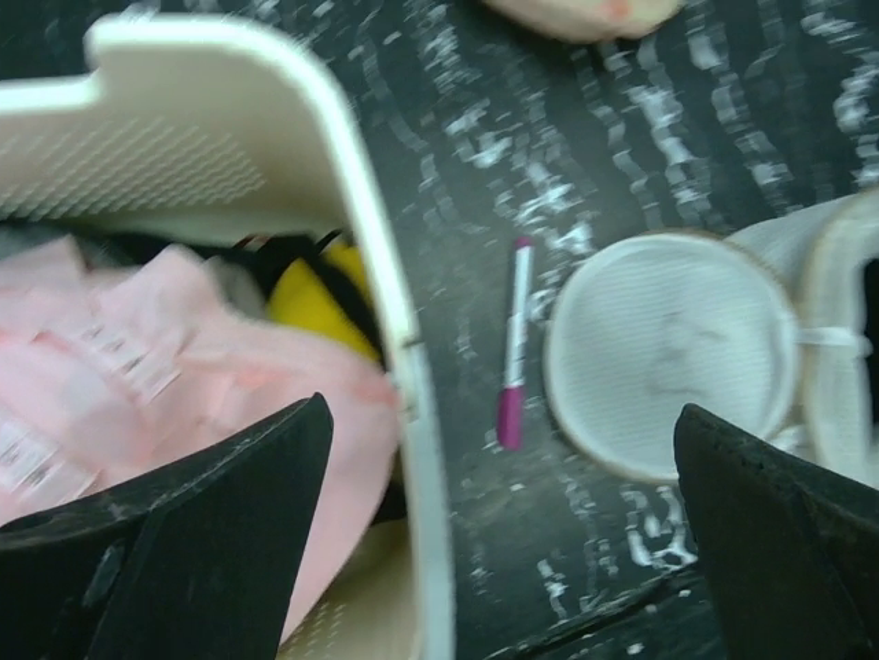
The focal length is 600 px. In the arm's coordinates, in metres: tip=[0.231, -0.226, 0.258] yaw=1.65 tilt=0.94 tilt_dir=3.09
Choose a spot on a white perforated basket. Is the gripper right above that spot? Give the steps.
White perforated basket: pixel (203, 129)
Going straight down, the gripper lands at: (444, 385)
Offset right in the image: about -0.113 m
Offset up in the image: about 0.116 m
Image right, in the arm's axes = (cos(yaw), sin(yaw)) = (cos(1.65), sin(1.65)) = (-0.079, 0.997)
Image up, in the arm's axes = (-sin(yaw), cos(yaw)) = (-0.997, -0.079)
Move = offset right * image right + offset up * image up = -0.113 * (-0.079, 0.997) + 0.116 * (-0.997, -0.079) = (-0.107, -0.122) m
Target = tip + move = (0.231, -0.226) + (-0.107, -0.122) = (0.124, -0.348) m
Length of the move = sqrt((-0.107)^2 + (-0.122)^2) = 0.162 m
Lined up (within 0.02 m)? 0.162 >= 0.02, so no
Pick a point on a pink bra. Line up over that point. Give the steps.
Pink bra: pixel (107, 370)
Going straight down, the gripper lands at: (444, 385)
Offset right in the image: about -0.136 m
Offset up in the image: about 0.010 m
Image right, in the arm's axes = (cos(yaw), sin(yaw)) = (cos(1.65), sin(1.65)) = (-0.079, 0.997)
Image up, in the arm's axes = (-sin(yaw), cos(yaw)) = (-0.997, -0.079)
Move = offset right * image right + offset up * image up = -0.136 * (-0.079, 0.997) + 0.010 * (-0.997, -0.079) = (0.001, -0.136) m
Target = tip + move = (0.231, -0.226) + (0.001, -0.136) = (0.232, -0.362) m
Length of the move = sqrt(0.001^2 + (-0.136)^2) = 0.136 m
Lined up before the move (within 0.02 m)? 0.136 >= 0.02, so no
